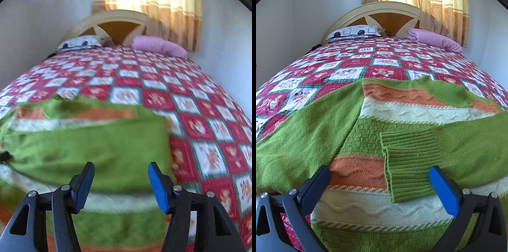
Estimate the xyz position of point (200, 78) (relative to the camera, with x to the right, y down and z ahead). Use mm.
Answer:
(444, -287, 570)

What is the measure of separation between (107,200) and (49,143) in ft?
0.469

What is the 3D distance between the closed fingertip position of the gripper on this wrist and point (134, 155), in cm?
5.0

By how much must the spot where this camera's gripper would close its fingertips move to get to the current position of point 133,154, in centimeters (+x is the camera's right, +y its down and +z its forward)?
(1.5, -0.2, 4.7)

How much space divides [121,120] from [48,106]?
0.627ft

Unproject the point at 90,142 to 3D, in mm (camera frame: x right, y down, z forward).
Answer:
(-58, 26, 189)

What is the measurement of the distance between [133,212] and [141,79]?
41.6 centimetres

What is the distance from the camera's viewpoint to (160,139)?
197 mm

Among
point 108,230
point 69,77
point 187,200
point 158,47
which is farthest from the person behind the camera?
point 158,47

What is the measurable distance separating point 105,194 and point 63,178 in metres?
0.062

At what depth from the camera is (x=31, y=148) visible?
169 millimetres

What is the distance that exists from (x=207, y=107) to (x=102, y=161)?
14.90 inches

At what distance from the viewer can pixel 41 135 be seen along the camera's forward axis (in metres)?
0.189

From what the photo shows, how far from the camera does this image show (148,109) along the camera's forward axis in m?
0.271

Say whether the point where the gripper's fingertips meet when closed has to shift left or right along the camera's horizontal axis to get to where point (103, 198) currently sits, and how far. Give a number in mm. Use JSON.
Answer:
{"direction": "left", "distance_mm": 23}

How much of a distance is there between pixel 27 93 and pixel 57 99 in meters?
0.233

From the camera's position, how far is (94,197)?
129 millimetres

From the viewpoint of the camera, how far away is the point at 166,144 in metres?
0.187

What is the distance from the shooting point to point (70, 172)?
14.3 centimetres

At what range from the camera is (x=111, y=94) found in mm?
324

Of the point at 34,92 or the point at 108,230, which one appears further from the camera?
the point at 34,92

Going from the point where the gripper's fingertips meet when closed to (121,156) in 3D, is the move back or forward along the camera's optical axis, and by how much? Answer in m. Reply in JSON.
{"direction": "forward", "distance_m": 0.046}

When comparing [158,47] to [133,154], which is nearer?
[133,154]

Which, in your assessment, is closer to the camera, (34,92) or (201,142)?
(201,142)

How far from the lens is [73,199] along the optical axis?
0.199ft

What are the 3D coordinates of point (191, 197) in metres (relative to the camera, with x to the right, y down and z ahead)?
(0.045, 0.047, 0.061)

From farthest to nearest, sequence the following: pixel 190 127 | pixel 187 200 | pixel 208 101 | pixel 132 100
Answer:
pixel 208 101, pixel 132 100, pixel 190 127, pixel 187 200
